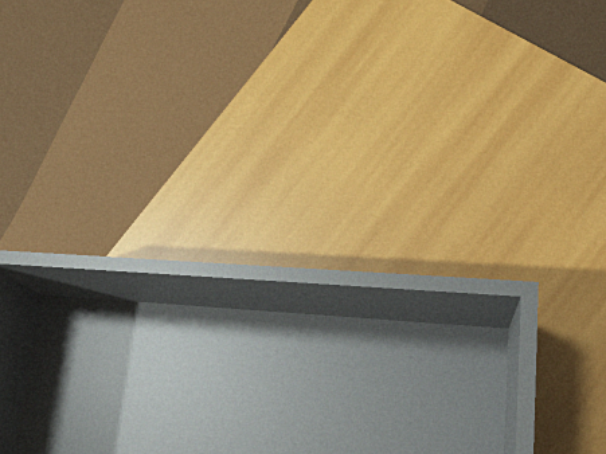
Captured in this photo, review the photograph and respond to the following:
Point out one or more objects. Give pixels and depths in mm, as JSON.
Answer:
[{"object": "tray", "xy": [231, 425], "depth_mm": 219}]

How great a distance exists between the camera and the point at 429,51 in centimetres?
24.8

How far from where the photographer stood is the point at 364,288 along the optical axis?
19.3 cm

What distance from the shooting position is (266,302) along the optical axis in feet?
0.715

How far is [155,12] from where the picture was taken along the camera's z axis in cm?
26.7

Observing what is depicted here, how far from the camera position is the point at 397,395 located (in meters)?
0.216

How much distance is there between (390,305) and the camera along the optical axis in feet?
0.678

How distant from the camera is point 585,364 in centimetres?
21.5

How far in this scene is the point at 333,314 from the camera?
0.223 metres
